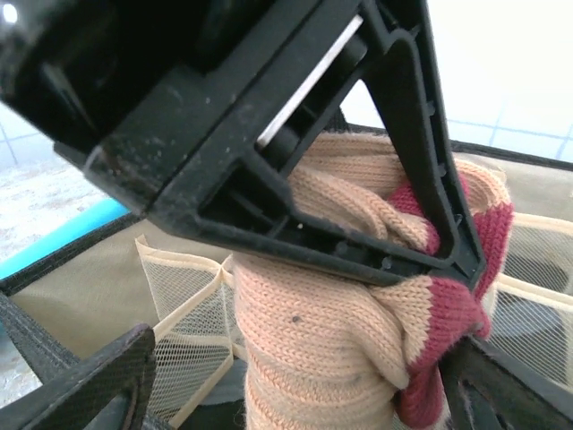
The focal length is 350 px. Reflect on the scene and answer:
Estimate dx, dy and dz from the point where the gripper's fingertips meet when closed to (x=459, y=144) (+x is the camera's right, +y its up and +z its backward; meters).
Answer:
(0.158, 0.101, -0.233)

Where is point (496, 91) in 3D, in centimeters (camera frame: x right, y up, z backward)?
(20.8, 12.4, -34.9)

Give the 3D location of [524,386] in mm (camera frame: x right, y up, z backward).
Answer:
(41, -30, -61)

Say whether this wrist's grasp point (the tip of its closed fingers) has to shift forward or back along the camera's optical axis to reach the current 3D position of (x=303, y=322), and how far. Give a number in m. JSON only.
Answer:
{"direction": "back", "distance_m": 0.026}

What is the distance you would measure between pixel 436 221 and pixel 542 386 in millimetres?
37

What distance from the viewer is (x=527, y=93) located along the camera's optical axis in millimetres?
334

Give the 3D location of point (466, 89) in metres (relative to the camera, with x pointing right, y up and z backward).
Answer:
(0.185, 0.132, -0.364)

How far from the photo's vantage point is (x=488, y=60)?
34.3 centimetres

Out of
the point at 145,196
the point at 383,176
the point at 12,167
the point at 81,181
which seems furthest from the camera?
the point at 12,167

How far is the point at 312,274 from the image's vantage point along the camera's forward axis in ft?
0.222

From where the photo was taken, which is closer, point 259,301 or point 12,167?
point 259,301

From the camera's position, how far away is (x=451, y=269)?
84mm

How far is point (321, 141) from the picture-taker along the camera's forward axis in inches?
3.47

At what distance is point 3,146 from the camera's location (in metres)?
0.547

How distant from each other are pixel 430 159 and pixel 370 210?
1.8 cm

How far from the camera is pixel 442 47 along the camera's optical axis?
36.3cm

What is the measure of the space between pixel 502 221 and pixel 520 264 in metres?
0.203

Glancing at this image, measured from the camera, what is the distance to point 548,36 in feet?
1.015

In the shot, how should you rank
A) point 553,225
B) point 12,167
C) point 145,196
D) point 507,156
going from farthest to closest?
point 12,167 → point 507,156 → point 553,225 → point 145,196

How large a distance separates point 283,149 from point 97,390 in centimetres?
5.9

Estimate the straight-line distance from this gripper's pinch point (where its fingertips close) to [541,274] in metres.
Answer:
0.234

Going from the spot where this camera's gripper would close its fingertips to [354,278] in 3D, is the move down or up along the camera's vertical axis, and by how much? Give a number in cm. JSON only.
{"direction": "up", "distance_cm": 2.3}

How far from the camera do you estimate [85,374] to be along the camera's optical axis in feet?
0.218

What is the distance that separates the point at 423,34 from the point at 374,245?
4.2 centimetres

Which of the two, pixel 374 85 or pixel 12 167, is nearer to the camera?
pixel 374 85

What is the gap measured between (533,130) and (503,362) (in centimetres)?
35.5

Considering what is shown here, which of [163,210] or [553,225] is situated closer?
[163,210]
